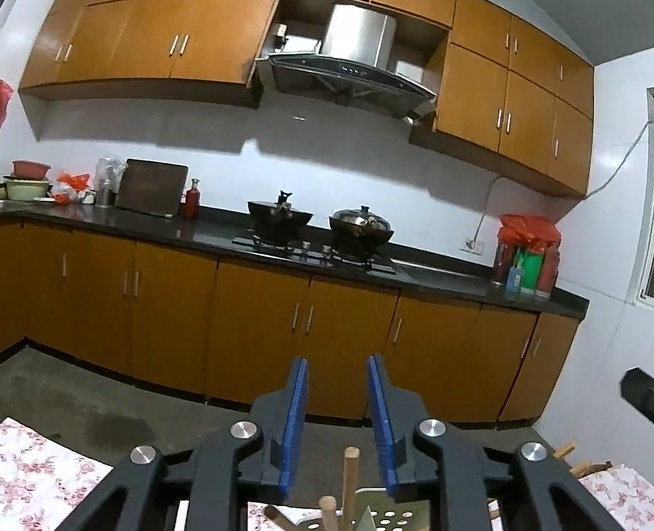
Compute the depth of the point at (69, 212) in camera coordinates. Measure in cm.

134.7

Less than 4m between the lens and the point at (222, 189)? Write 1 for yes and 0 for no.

1

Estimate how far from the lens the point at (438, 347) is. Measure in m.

1.473

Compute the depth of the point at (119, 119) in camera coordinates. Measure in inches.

66.4

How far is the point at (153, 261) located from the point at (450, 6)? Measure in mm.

2017

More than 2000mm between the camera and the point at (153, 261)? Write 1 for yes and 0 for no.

0

